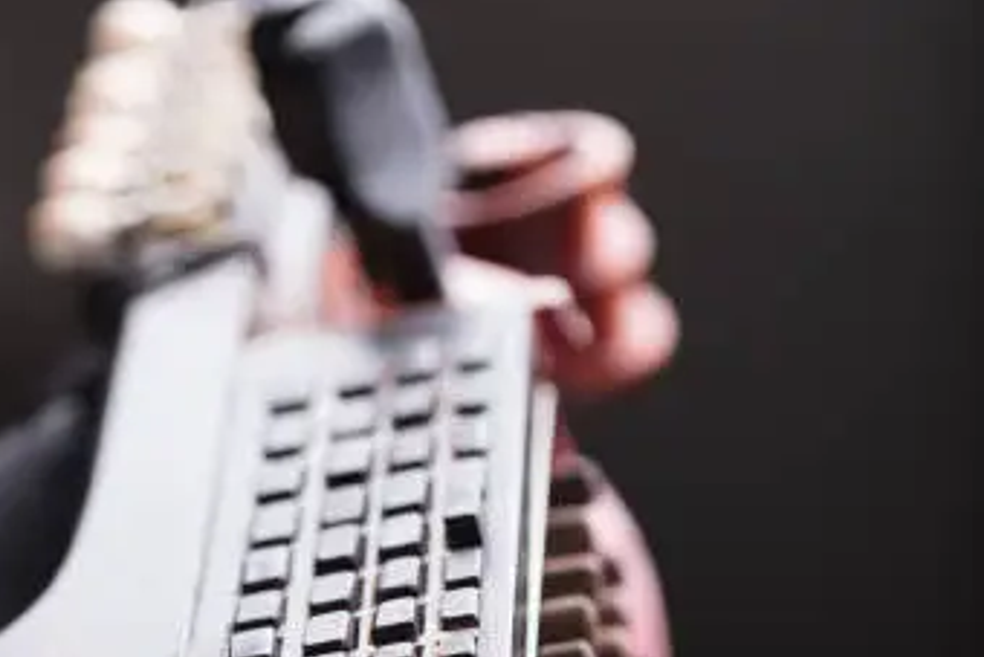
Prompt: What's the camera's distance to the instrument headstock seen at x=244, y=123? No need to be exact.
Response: 130 centimeters

